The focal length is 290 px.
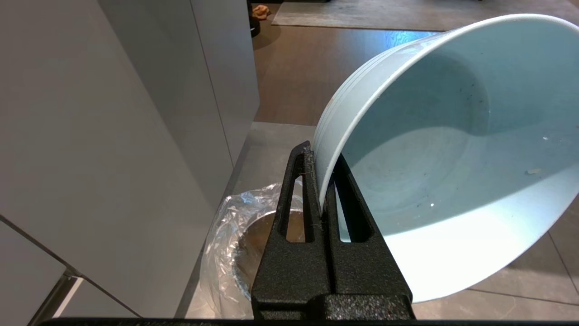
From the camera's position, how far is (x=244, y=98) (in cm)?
92.5

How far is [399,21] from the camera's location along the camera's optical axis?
182.2 centimetres

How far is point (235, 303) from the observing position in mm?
467

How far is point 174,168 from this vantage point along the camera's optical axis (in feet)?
1.844

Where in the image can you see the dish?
(452, 159)

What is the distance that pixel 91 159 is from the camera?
0.367m

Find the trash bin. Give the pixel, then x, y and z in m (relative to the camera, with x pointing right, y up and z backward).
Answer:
(235, 245), at (-0.097, -0.135, -0.526)

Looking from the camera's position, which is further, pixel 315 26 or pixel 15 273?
pixel 315 26

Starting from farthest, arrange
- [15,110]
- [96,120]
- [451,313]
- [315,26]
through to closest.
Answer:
[315,26] > [451,313] > [96,120] > [15,110]

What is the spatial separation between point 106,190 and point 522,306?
936 millimetres

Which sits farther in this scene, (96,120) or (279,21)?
(279,21)

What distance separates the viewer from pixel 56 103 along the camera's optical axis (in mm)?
314

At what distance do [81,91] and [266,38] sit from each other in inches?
59.51

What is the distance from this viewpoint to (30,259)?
30.4cm

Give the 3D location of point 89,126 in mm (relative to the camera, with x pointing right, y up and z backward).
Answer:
(-245, 53, -359)

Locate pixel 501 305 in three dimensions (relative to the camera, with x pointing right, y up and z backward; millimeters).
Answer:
(523, -336, -724)

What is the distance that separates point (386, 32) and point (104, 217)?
1788 mm

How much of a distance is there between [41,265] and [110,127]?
0.179m

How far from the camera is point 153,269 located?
0.528m
